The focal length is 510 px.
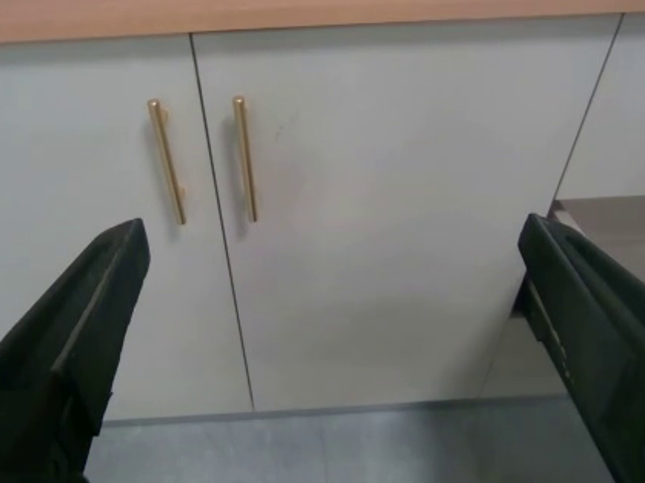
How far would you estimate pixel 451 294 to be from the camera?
0.729 m

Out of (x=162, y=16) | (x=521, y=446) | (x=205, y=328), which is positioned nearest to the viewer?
(x=162, y=16)

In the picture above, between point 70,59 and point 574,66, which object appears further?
point 574,66

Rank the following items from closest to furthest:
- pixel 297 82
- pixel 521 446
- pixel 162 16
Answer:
pixel 162 16 < pixel 297 82 < pixel 521 446

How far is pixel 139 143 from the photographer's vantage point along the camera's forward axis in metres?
0.515

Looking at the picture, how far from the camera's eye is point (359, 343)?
786 mm

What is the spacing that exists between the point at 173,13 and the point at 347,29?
15.3 cm

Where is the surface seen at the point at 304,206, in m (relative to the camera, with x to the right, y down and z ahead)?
(-0.023, -0.040, 0.595)

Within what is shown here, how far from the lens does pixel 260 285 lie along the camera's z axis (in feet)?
2.215

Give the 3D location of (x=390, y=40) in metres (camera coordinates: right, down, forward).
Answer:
(0.062, -0.185, 0.474)

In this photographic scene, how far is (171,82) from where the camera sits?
0.476 m

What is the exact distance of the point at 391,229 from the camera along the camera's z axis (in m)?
0.635

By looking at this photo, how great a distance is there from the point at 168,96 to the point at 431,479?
2.631 ft

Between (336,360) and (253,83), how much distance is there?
479 millimetres

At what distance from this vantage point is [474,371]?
2.839 ft

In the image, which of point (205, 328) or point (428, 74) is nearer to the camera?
point (428, 74)

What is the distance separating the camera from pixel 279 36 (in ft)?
1.507

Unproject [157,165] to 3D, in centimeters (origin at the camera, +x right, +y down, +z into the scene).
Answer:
(-17.7, -8.1, 53.4)

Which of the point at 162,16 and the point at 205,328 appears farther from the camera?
the point at 205,328

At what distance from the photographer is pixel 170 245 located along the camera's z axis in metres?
0.610

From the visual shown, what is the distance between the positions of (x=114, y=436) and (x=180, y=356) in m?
0.348

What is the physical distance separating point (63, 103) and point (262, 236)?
258mm

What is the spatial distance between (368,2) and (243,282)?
0.371 metres
